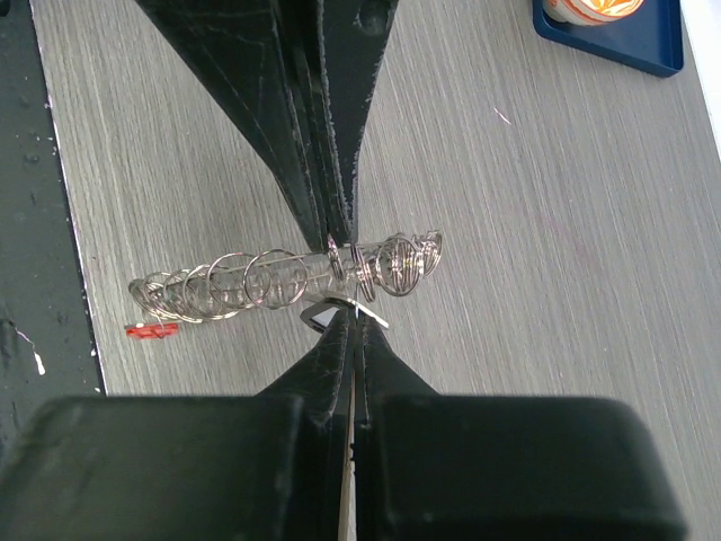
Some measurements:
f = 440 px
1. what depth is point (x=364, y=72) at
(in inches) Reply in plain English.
The estimated depth of point (x=364, y=72) from the camera is 3.6 in.
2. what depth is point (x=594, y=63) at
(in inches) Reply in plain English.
The estimated depth of point (x=594, y=63) from the camera is 18.9 in.
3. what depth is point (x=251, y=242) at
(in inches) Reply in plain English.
The estimated depth of point (x=251, y=242) from the camera is 12.8 in.
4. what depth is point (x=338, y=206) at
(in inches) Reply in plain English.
The estimated depth of point (x=338, y=206) from the camera is 5.0 in.
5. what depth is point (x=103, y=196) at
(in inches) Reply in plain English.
The estimated depth of point (x=103, y=196) from the camera is 11.6 in.
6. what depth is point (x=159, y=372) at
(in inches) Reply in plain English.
The estimated depth of point (x=159, y=372) from the camera is 11.6 in.
